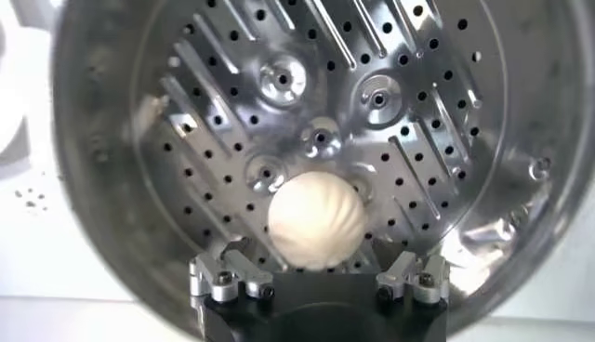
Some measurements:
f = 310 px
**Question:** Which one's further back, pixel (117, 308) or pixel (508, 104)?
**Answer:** pixel (117, 308)

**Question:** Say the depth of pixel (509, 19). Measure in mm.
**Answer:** 203 mm

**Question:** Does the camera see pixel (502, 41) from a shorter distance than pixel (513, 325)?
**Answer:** yes

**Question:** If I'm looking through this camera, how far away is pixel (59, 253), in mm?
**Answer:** 436 mm

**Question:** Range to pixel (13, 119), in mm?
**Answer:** 367 mm

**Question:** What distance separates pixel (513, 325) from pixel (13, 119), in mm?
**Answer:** 731 mm

